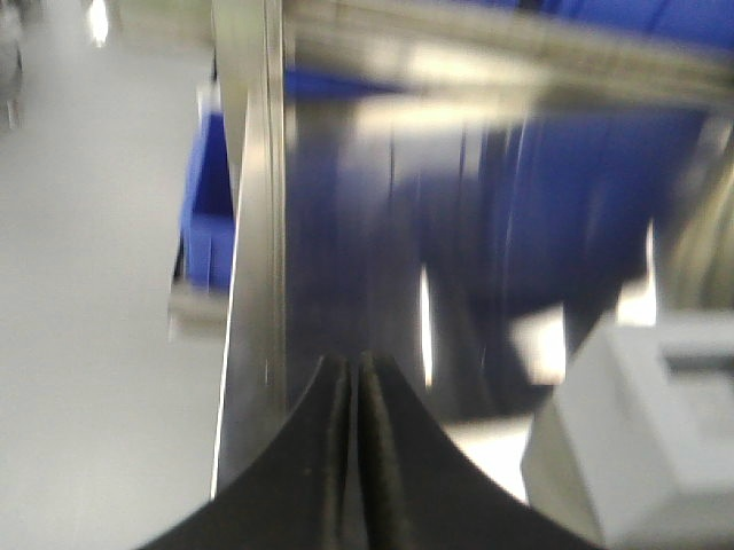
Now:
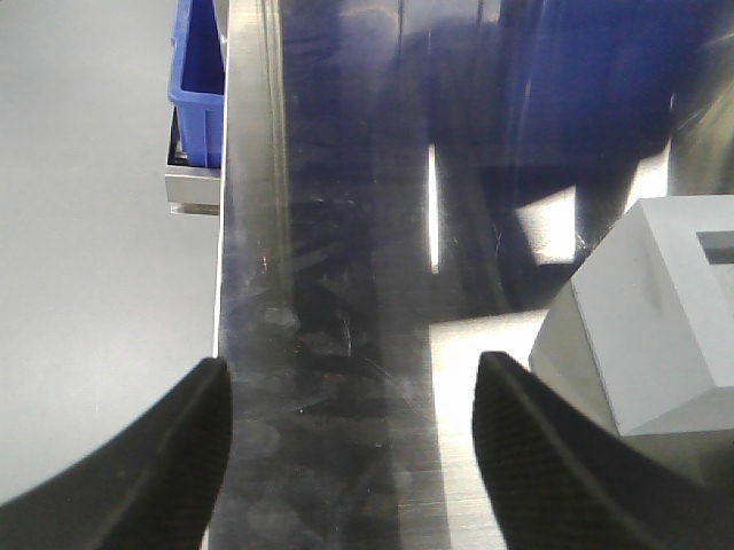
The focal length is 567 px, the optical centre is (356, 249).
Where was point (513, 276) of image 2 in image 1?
[503, 395]
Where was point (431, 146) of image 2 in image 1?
[423, 275]
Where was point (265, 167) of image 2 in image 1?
[269, 292]
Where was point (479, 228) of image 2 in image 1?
[470, 349]
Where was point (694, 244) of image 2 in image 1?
[664, 357]
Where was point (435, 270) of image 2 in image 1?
[429, 385]
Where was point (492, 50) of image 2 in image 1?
[475, 193]
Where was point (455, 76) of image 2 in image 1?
[443, 213]
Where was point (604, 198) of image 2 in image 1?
[586, 322]
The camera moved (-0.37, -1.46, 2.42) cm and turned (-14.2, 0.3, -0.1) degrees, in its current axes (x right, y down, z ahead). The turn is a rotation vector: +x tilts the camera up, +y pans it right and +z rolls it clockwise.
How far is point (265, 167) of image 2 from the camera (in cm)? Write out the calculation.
In image 1: (269, 292)
Lens distortion: small
Corrected for the turn = (269, 292) rotated by (14.2, -0.3, 0.1) degrees = (265, 150)
Parallax in y = 150 - 167 = -17 px
Pixels from centre = 150 - 249 = -99 px
Depth = (focal length * move down - pixels from centre * move ahead) / parallax = (567 * (-1.46) - (-99) * 2.42) / (-17) = (-827.82 - (-239.58)) / (-17) = -588.24 / (-17) = 34.6 cm
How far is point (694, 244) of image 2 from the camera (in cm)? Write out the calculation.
In image 1: (664, 357)
Lens distortion: small
Corrected for the turn = (664, 357) rotated by (14.2, -0.3, 0.1) degrees = (655, 216)
Parallax in x = 655 - 694 = -39 px
Pixels from centre = 655 - 356 = 299 px
Depth = (focal length * move right - pixels from centre * move ahead) / parallax = (567 * (-0.37) - 299 * 2.42) / (-39) = (-209.79 - 723.58) / (-39) = -933.37 / (-39) = 23.9 cm
